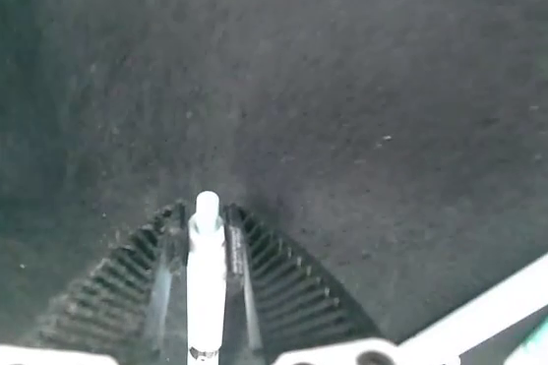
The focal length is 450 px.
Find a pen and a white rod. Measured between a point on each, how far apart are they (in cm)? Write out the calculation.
Pen: at (207, 265), depth ≈ 12.5 cm
White rod: at (487, 315), depth ≈ 16.4 cm
Offset across the image ≈ 10.5 cm
Depth offset = 16.4 - 12.5 = 3.9 cm
Distance = √(offset across the image² + depth offset²) = √(10.5² + 3.9²) = 11.2 cm
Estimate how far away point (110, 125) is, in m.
0.14
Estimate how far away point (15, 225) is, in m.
0.16
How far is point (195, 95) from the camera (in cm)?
13.6
